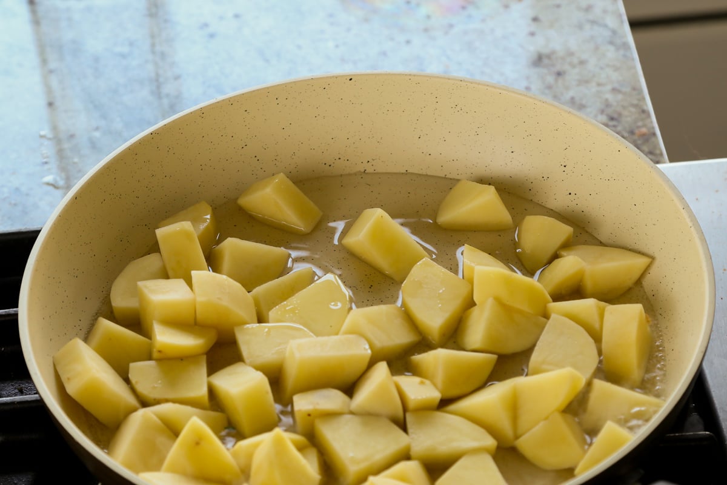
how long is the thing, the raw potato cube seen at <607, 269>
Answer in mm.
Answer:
36
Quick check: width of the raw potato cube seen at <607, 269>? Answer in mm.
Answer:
22
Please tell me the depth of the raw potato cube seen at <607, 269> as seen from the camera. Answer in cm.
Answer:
47.1
